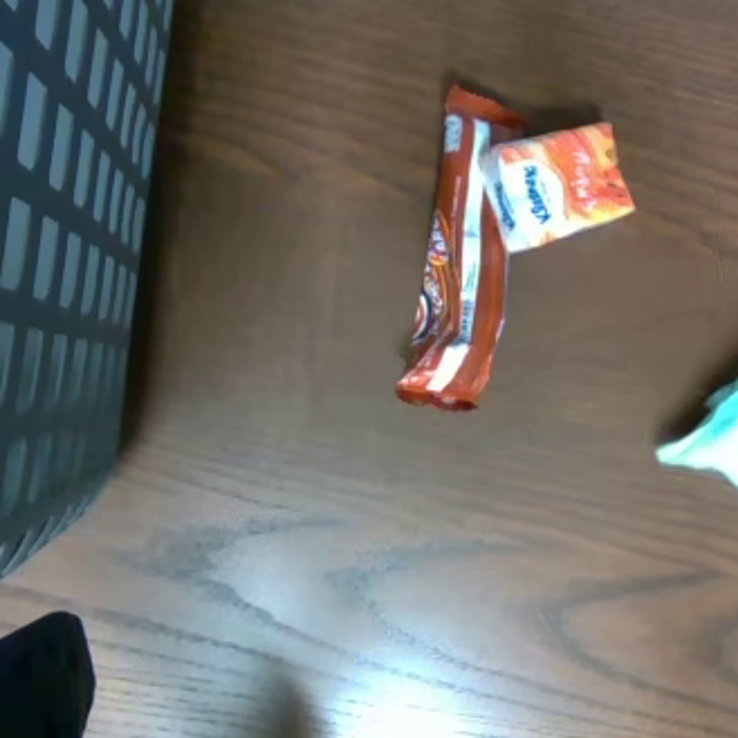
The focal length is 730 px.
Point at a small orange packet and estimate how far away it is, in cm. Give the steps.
Pixel: (557, 194)
Edges: (543, 137), (570, 234)
Size in the image = sqrt((570 - 543)^2 + (234 - 137)^2) = 101 px
Real size ≈ 5.0 cm
Depth = focal length * real size / size in the image = 730 * 5.0 / 101 = 36.1 cm
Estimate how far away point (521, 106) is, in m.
0.410
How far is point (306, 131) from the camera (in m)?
0.402
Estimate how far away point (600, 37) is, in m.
0.414
